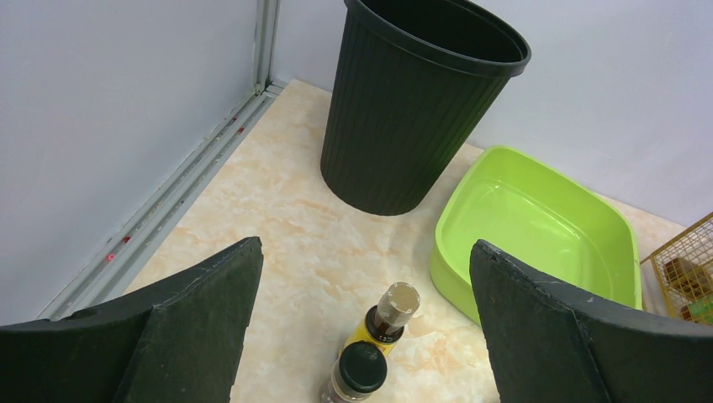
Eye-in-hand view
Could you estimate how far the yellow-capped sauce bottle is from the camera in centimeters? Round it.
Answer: 31 centimetres.
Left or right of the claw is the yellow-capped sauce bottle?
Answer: Right.
